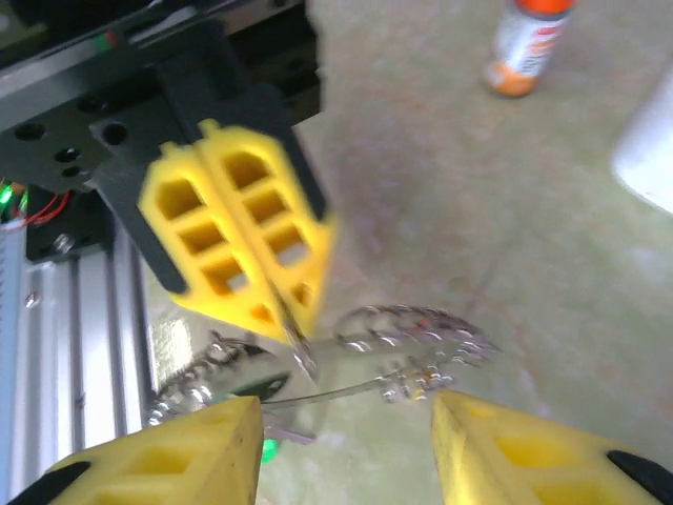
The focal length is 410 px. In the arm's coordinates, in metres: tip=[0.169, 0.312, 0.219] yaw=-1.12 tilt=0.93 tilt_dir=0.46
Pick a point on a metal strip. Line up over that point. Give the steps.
Metal strip: pixel (82, 365)
Spot straight below the gripper: (352, 454)
Offset right in the picture ≈ -0.204 m
Offset up in the picture ≈ 0.064 m
Picture right, in the arm's axes = (cos(yaw), sin(yaw)) = (cos(-1.12), sin(-1.12)) = (0.436, -0.900)
Picture up, in the arm's axes = (-sin(yaw), cos(yaw)) = (0.900, 0.436)
Move = offset right * picture right + offset up * picture up = -0.204 * (0.436, -0.900) + 0.064 * (0.900, 0.436) = (-0.031, 0.212) m
Goal = tip + move = (0.169, 0.312) + (-0.031, 0.212) = (0.138, 0.524) m
Length of the move = sqrt((-0.031)^2 + 0.212^2) = 0.214 m
Already lined up (within 0.02 m)? 0.214 >= 0.02, so no
